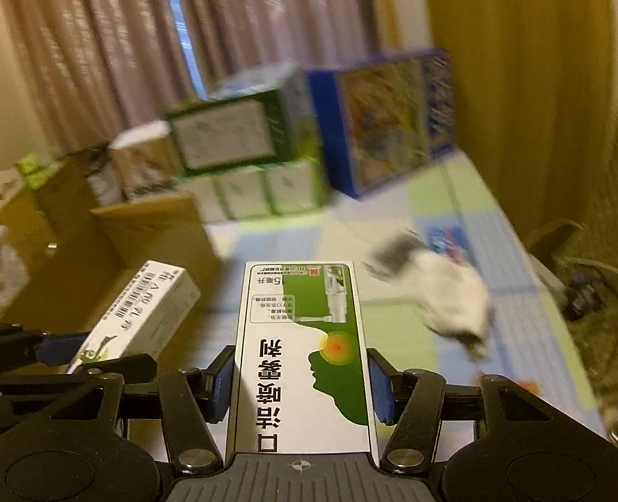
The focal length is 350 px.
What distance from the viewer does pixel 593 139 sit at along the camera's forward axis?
0.679 metres

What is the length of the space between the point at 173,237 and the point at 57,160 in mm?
1333

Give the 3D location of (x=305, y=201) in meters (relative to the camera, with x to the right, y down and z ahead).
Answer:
(-0.006, -0.084, 0.601)

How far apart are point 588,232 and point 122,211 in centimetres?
104.2

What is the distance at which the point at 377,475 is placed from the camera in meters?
0.052

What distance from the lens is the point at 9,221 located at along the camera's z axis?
1.008 meters

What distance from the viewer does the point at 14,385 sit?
10.4 centimetres

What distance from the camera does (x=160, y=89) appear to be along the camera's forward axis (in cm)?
147.3

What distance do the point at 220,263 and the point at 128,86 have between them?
142.0cm

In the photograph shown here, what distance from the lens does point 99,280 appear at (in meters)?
0.523

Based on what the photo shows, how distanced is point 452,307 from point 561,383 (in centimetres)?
15.0

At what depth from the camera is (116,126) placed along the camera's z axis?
1.511m

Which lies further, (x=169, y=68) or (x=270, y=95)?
(x=169, y=68)

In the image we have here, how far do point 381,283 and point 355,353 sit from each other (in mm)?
331

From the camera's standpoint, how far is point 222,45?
1335mm

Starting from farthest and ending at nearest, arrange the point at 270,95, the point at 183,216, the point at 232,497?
the point at 270,95
the point at 183,216
the point at 232,497

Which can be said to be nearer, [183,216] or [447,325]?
[447,325]

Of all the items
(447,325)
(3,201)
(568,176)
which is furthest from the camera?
(3,201)

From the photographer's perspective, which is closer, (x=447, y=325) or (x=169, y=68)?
(x=447, y=325)

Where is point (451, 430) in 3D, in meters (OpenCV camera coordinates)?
(0.124, 0.153, 0.260)

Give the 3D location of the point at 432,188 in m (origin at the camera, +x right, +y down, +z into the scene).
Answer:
(0.221, -0.113, 0.607)

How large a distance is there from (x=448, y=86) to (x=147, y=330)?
67.1cm

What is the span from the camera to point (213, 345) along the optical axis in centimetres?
42.0
